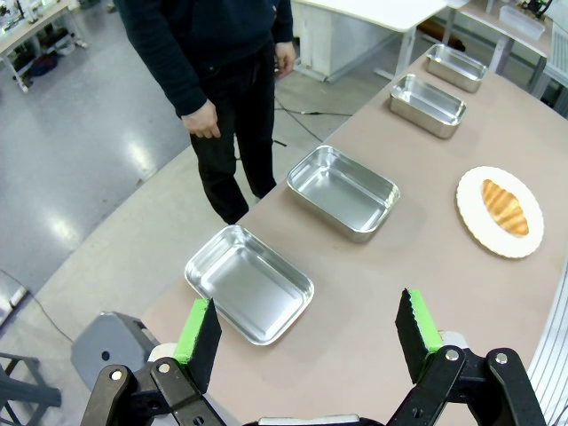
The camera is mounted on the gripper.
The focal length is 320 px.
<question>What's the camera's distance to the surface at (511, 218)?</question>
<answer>Around 53.3cm.</answer>
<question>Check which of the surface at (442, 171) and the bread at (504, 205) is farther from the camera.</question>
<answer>The more distant is the surface at (442, 171).</answer>
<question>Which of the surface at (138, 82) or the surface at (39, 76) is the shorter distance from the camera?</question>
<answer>I'd say the surface at (138, 82).</answer>
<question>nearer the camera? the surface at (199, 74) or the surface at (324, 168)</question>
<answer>Looks like the surface at (324, 168).</answer>
